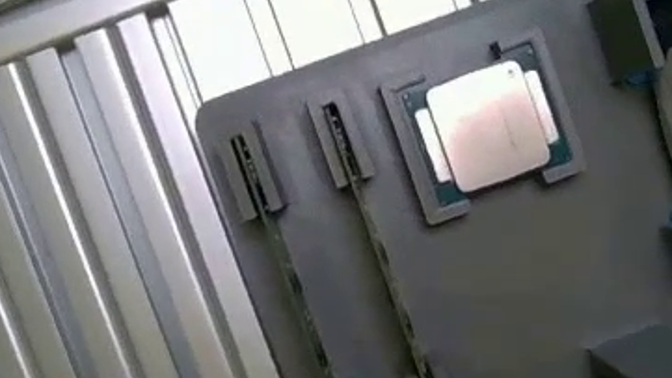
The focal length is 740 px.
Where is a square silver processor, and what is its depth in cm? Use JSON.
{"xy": [484, 112], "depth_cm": 27.5}
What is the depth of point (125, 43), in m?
0.30
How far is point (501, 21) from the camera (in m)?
0.29
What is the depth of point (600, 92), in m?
0.29
